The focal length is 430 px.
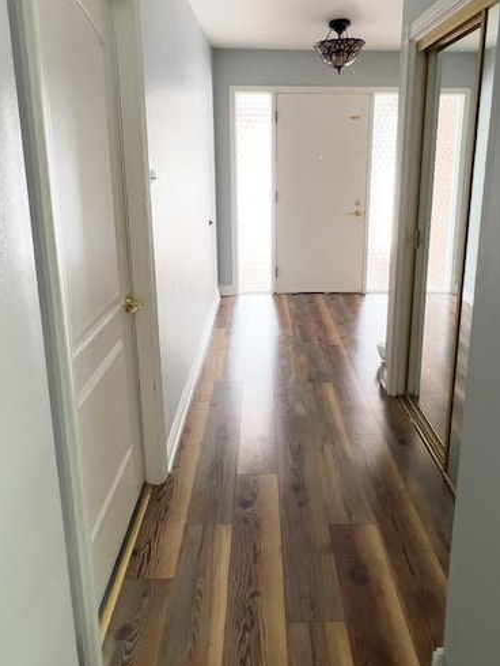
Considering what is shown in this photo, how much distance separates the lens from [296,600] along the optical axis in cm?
166

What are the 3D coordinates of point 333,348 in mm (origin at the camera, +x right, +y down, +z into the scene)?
(670, 77, 3459)

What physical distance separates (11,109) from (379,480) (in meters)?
2.05

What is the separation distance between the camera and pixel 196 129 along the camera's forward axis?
2.99 meters

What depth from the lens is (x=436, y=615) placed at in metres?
1.59

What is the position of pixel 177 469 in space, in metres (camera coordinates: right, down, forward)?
(-0.34, 0.61, 2.28)

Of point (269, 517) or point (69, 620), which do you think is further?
point (269, 517)

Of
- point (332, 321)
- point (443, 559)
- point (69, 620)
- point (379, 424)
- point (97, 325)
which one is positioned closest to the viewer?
point (69, 620)

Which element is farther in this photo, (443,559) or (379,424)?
(379,424)

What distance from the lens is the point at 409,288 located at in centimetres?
248

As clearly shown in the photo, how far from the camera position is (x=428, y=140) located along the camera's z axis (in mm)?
2177

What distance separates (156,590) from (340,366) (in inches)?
73.5

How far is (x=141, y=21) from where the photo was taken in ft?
4.85

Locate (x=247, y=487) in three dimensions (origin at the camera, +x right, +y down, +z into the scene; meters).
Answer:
(0.00, 0.66, 2.15)

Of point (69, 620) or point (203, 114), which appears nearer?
point (69, 620)

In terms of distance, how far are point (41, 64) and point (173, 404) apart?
5.78 feet

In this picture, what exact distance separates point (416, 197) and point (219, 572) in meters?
2.00

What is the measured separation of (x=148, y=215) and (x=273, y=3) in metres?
1.96

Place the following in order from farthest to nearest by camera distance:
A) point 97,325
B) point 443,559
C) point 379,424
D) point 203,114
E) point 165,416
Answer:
point 203,114 → point 379,424 → point 165,416 → point 443,559 → point 97,325

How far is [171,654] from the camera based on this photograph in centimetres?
154

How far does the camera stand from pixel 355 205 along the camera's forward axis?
14.2 feet

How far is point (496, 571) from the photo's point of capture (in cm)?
101

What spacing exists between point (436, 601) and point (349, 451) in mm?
788
